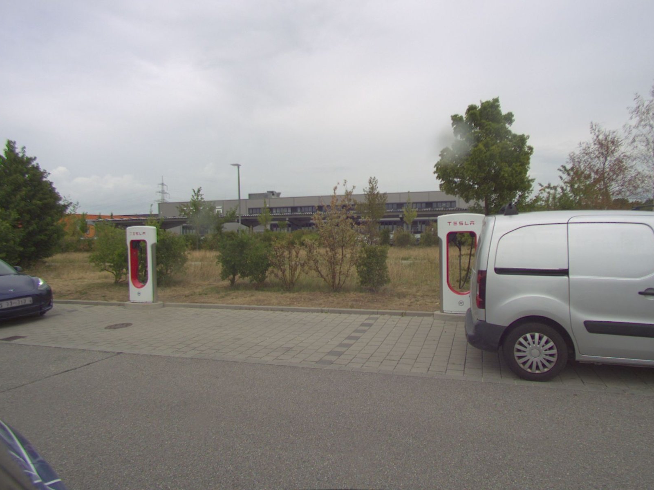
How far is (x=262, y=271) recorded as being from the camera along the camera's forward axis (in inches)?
433

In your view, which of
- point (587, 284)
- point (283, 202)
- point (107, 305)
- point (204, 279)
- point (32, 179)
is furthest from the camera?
point (283, 202)

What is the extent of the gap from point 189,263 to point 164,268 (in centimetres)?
227

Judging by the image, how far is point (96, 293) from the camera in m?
11.3

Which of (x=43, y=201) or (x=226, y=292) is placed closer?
(x=226, y=292)

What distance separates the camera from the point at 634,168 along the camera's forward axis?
62.6 feet

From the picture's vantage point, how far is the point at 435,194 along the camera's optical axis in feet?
227

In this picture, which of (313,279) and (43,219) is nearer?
(313,279)

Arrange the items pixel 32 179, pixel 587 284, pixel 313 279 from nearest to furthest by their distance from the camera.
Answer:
pixel 587 284
pixel 313 279
pixel 32 179

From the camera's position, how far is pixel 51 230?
19.3 meters

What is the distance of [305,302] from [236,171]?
1448cm

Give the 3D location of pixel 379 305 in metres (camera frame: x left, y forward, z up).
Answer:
(-1.09, 8.36, -1.22)

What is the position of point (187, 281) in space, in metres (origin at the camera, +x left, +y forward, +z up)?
(4.31, 12.82, -1.10)

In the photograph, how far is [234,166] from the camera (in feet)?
71.7

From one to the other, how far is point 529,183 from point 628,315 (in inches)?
380

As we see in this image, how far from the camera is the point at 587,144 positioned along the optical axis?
20368 millimetres

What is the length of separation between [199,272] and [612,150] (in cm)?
2019

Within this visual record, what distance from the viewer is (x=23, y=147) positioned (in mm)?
19152

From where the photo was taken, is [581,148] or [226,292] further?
[581,148]

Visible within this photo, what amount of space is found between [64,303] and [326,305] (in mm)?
6781

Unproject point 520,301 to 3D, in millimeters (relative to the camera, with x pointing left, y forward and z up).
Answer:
(-2015, 4154, -575)

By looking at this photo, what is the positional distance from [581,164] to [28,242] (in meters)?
26.9

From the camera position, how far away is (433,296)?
30.3ft
